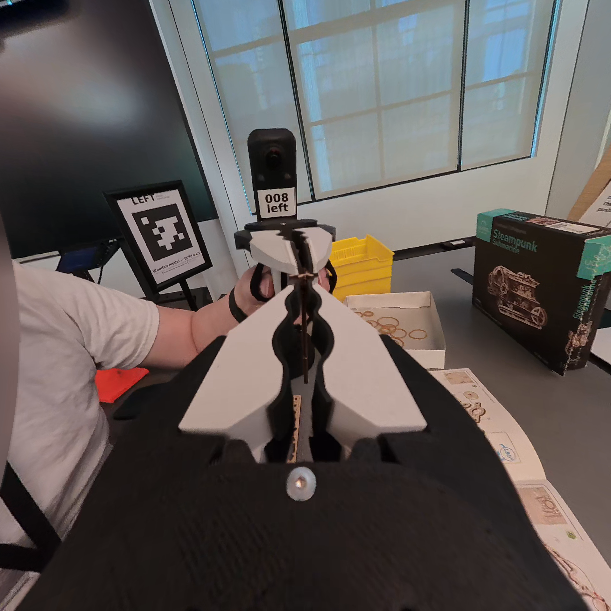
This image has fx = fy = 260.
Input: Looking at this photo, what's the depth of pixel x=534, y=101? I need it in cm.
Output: Depth: 246.7cm.
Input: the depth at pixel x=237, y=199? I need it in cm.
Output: Looks like 274.8cm.
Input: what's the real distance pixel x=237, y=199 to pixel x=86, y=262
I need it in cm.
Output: The distance is about 165.9cm.
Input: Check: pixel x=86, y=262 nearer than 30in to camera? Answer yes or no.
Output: no
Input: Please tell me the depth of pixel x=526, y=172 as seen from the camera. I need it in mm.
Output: Somewhere near 2676mm.
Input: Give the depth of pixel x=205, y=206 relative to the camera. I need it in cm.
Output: 139.2cm.
